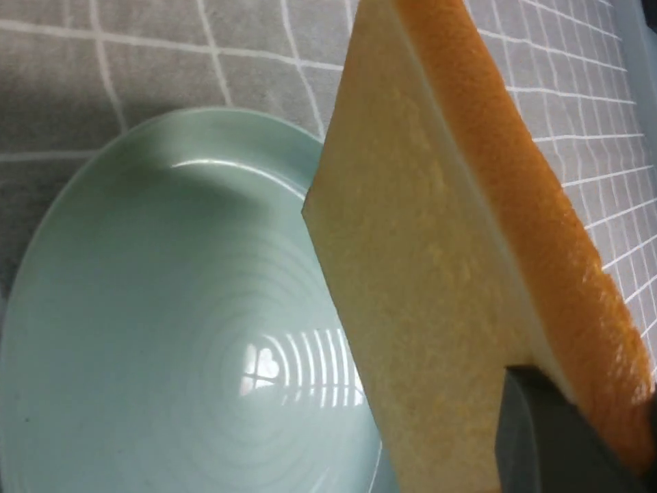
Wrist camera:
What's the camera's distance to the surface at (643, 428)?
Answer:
about 9 centimetres
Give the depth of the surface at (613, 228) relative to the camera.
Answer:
about 69 centimetres
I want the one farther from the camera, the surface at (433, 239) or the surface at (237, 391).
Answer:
the surface at (237, 391)
